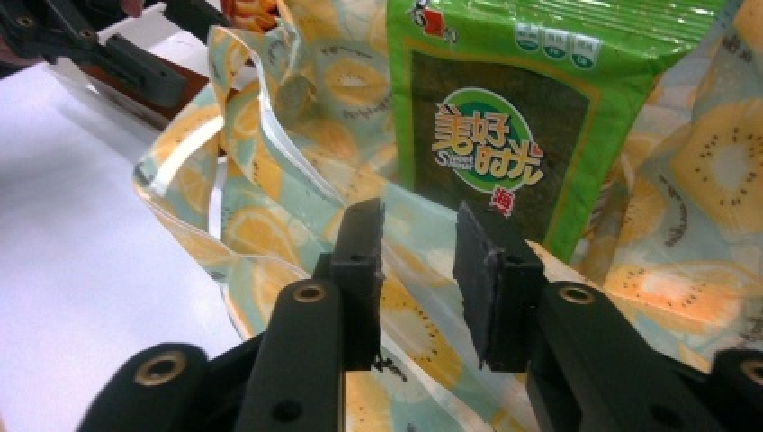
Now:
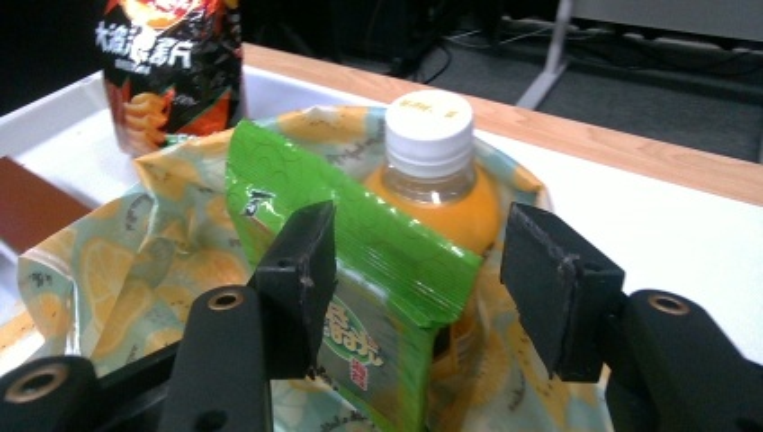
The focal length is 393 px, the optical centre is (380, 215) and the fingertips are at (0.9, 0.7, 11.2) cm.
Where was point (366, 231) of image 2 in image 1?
out of view
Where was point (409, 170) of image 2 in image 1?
out of view
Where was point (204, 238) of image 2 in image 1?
[319, 107]
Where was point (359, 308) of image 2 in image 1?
[535, 98]
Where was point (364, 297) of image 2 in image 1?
[553, 73]
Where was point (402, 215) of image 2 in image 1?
out of view
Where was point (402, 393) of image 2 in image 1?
[564, 204]
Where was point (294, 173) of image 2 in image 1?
out of view
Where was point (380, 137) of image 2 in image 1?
out of view
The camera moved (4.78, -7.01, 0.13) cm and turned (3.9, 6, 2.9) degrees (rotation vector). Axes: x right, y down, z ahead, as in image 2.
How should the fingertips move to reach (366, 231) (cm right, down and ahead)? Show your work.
Same point in image 1: out of view, so can't triangulate
Estimated depth ~ 12.8 cm
Right of the camera = (x - centre x) * depth / focal length = (366 - 380) * 12.8 / 393 = -0.5 cm
Down from the camera = (y - centre y) * depth / focal length = (231 - 215) * 12.8 / 393 = 0.5 cm
From the fingertips = (right, down, depth) - fingertips = (-0.5, 0.5, 12.8) - (0.9, 0.7, 11.2) = (-1.4, -0.2, 1.6) cm
Is that point where the fingertips would close? no
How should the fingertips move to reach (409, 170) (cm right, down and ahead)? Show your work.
Same point in image 1: out of view, so can't triangulate
Estimated depth ~ 13.3 cm
Right of the camera = (x - centre x) * depth / focal length = (409 - 380) * 13.3 / 393 = 1.0 cm
Down from the camera = (y - centre y) * depth / focal length = (170 - 215) * 13.3 / 393 = -1.5 cm
From the fingertips = (right, down, depth) - fingertips = (1.0, -1.5, 13.3) - (0.9, 0.7, 11.2) = (0.1, -2.2, 2.1) cm
Is that point where the fingertips would close? no
